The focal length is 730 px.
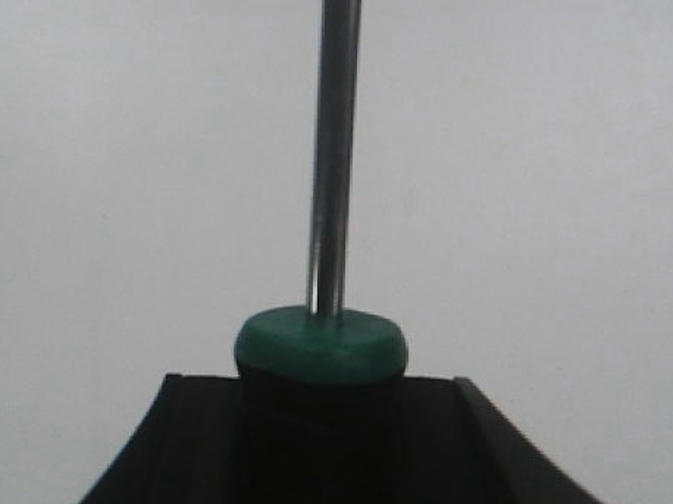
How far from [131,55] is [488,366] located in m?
0.215

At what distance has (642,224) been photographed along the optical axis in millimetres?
313

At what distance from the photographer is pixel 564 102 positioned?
324mm

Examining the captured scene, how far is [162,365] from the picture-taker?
315mm

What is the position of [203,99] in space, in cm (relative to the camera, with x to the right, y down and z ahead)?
(-6.1, -7.1, 33.4)

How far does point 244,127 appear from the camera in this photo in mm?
331

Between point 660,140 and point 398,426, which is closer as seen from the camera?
point 398,426

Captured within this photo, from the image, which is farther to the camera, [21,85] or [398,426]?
[21,85]

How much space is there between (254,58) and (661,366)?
221 mm

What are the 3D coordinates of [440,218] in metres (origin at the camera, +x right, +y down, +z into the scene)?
(0.045, -0.015, 0.319)

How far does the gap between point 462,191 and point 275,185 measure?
0.082 meters

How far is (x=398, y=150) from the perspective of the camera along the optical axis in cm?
32.5

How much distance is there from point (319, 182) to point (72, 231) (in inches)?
9.86

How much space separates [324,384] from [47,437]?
0.248m

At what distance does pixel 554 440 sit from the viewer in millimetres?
300

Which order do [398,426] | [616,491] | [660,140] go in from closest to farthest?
[398,426]
[616,491]
[660,140]

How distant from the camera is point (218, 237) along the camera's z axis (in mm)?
323

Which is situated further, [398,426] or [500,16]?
[500,16]

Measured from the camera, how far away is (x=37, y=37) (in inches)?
13.51

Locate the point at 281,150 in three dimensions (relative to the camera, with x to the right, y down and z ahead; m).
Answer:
(-0.025, -0.046, 0.327)

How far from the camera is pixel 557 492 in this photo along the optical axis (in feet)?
0.271

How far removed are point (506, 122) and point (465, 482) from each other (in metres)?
0.252

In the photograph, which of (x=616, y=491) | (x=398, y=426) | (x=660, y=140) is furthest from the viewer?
(x=660, y=140)
